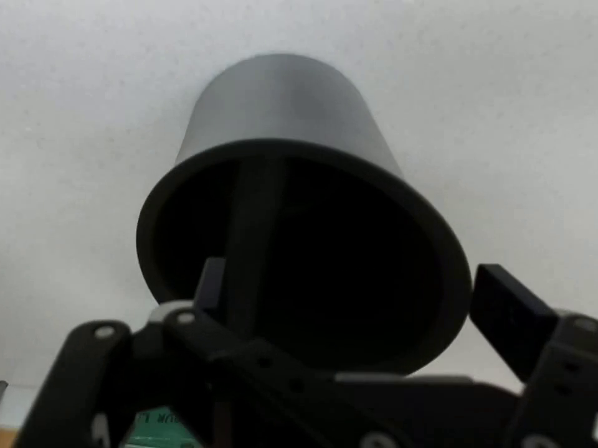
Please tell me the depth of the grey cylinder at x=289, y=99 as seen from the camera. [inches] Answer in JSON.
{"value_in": 10}
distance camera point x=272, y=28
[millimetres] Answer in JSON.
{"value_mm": 316}
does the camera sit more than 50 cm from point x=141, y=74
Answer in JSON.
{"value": false}
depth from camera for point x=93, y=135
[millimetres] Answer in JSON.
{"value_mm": 356}
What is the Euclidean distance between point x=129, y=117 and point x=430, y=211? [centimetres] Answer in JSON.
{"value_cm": 25}
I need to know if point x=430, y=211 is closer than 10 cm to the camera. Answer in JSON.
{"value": false}
